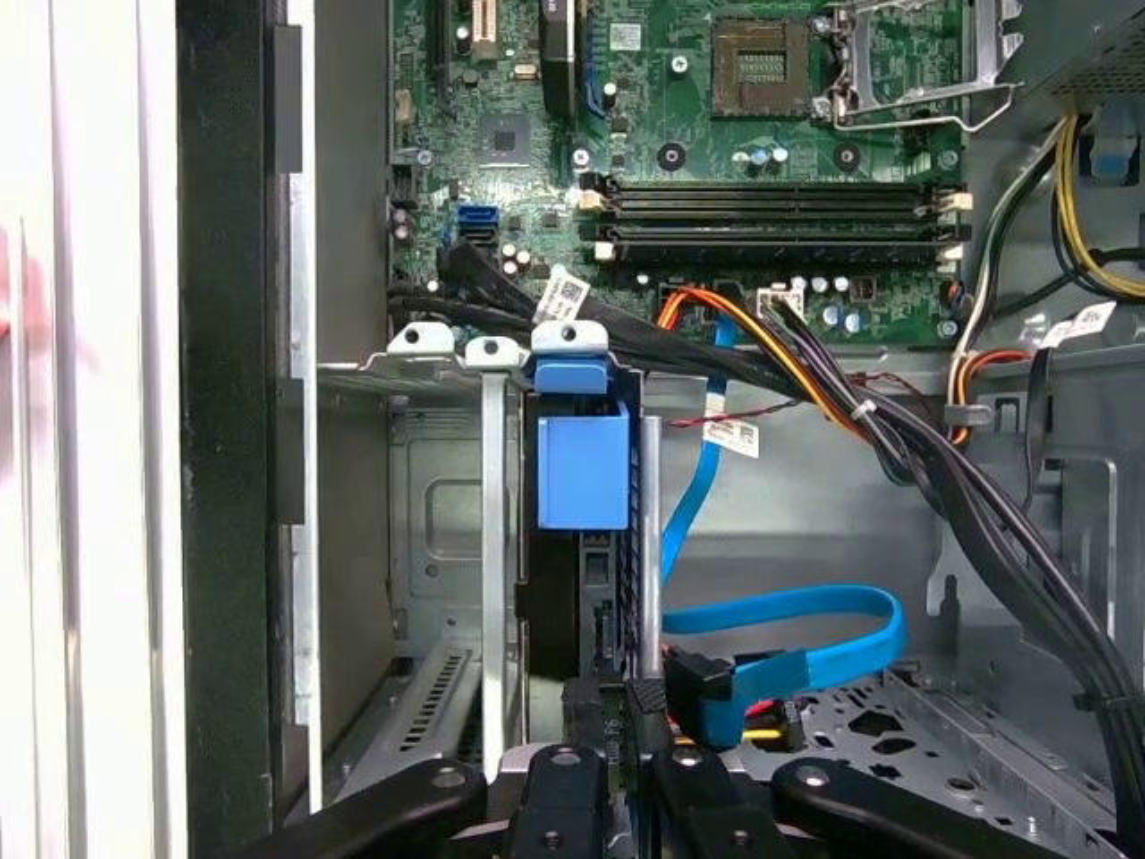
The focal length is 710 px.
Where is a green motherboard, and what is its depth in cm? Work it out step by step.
Pixel: (693, 90)
Edge pixels: (401, 173), (959, 173)
Apparent size = 959 - 401 = 558 px
Physical size ≈ 23.9 cm
Distance from the camera = focal length · physical size / apparent size = 710 · 23.9 / 558 = 30.4 cm
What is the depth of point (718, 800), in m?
0.101
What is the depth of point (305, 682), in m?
0.156
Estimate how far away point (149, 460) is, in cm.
32.5
